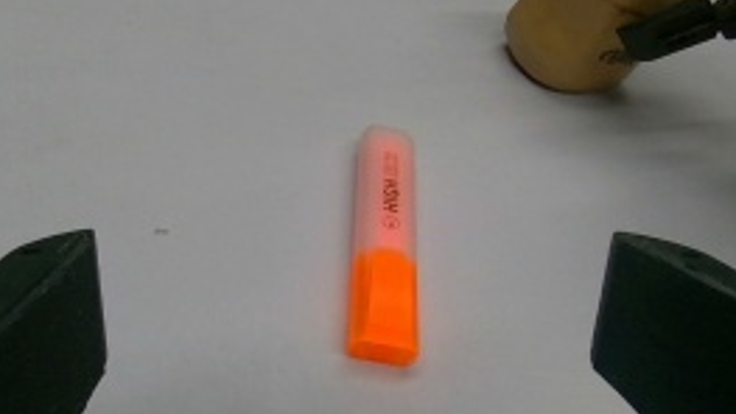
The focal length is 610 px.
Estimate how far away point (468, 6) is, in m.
0.409
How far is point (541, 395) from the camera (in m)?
0.216
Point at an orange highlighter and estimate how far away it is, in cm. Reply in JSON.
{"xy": [381, 297], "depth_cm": 21.3}
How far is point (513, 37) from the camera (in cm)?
36.0
